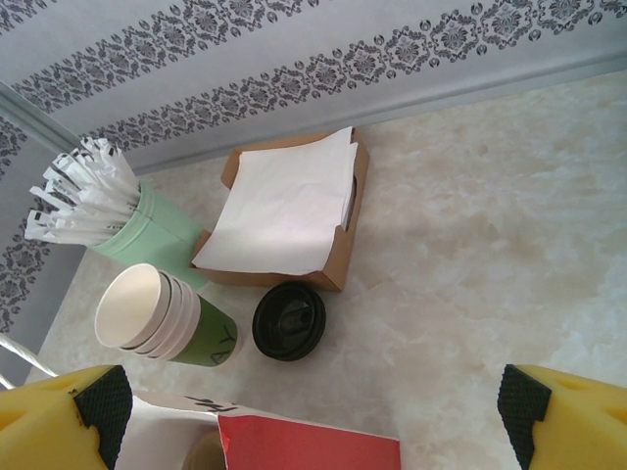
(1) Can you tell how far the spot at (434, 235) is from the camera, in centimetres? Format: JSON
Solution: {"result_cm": 44.4}
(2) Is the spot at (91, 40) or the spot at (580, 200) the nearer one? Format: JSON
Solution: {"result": "spot at (580, 200)"}
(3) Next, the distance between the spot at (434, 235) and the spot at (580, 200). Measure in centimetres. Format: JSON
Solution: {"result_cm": 14.8}
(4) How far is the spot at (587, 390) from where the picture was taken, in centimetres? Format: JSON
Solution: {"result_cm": 7.5}
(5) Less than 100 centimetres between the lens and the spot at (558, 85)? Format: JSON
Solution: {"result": true}
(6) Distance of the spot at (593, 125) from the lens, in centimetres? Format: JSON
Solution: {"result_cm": 42.0}
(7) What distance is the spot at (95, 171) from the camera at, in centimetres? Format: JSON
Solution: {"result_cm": 41.6}
